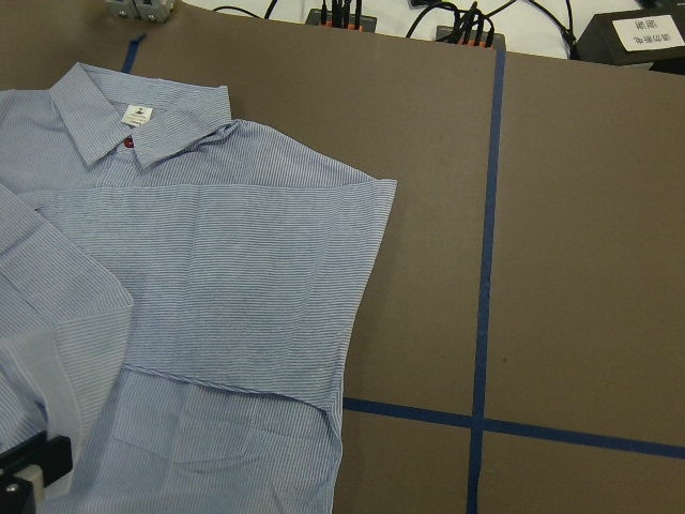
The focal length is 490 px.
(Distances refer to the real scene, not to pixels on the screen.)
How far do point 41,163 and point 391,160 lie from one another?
1.147ft

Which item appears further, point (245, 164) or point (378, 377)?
point (245, 164)

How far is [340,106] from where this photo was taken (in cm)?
52.3

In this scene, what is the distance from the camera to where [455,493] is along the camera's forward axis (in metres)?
0.402

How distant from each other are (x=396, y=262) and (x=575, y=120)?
0.253 m

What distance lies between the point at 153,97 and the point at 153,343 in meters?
0.260

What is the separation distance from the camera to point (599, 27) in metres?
0.618

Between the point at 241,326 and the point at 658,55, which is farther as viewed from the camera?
the point at 658,55

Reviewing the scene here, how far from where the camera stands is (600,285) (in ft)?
1.521

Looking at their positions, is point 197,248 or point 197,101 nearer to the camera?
point 197,248

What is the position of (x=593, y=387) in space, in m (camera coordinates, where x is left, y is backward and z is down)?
(-0.218, -0.432, 0.115)

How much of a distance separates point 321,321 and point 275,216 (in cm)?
11.4

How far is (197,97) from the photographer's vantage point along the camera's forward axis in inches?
20.17

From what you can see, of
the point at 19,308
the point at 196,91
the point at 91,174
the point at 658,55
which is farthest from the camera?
the point at 658,55

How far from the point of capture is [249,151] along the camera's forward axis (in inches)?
19.74

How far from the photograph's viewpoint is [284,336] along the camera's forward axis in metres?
0.436

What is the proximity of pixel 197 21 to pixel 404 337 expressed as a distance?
41.5 cm

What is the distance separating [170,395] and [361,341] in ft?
0.551

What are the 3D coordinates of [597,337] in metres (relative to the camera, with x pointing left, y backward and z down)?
(-0.229, -0.447, 0.074)

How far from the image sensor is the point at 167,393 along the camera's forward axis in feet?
1.362

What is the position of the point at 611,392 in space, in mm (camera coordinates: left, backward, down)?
(-234, -431, 120)

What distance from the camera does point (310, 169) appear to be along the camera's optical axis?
0.497m

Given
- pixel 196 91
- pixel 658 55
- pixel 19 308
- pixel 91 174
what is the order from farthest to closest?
pixel 658 55
pixel 196 91
pixel 91 174
pixel 19 308
